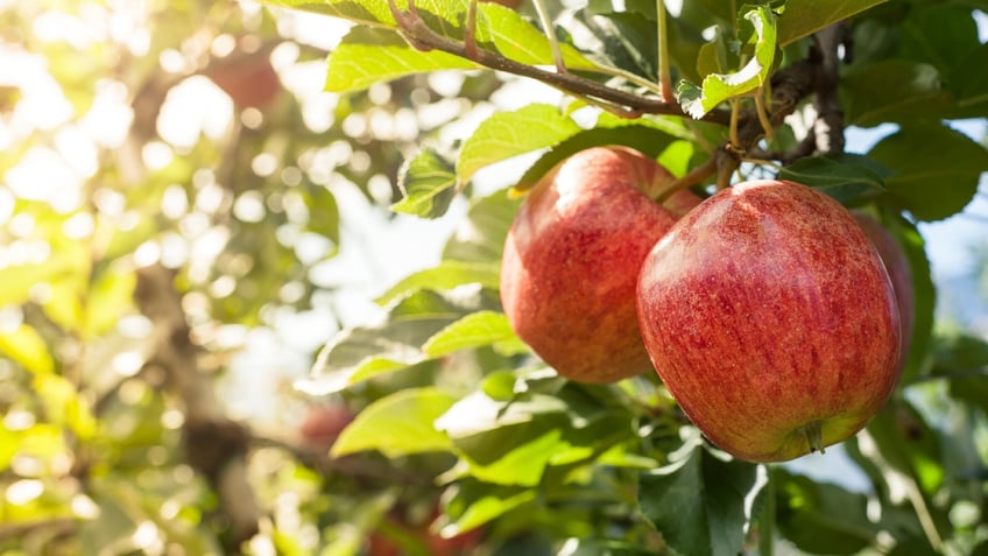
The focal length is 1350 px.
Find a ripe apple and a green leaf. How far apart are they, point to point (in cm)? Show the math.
Ripe apple: at (771, 321), depth ~ 36.0 cm
Green leaf: at (389, 339), depth ~ 45.6 cm
Offset across the image ~ 11.0 cm
Depth offset = 45.6 - 36.0 = 9.6 cm
Total distance = sqrt(offset across the image**2 + depth offset**2) = sqrt(11.0**2 + 9.6**2) = 14.6 cm
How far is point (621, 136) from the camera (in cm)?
43.7
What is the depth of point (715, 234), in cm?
37.0
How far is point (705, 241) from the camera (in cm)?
37.0
